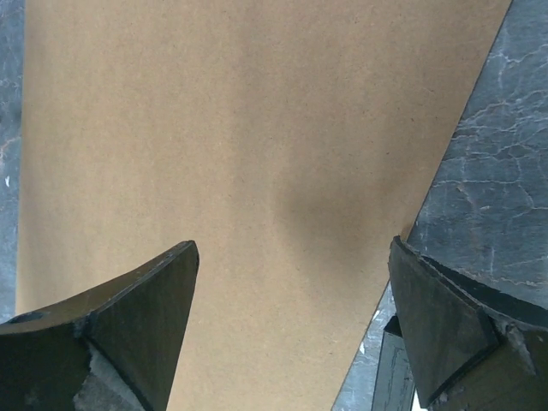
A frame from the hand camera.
the point at (28, 230) range from camera	12.9 inches.
depth reading for the point at (228, 143)	7.6 inches.
sensor-to-point at (141, 134) distance	9.0 inches.
the point at (88, 285) depth	11.4 inches.
deeper object, the point at (267, 196) vs the point at (177, 204)	The point at (177, 204).
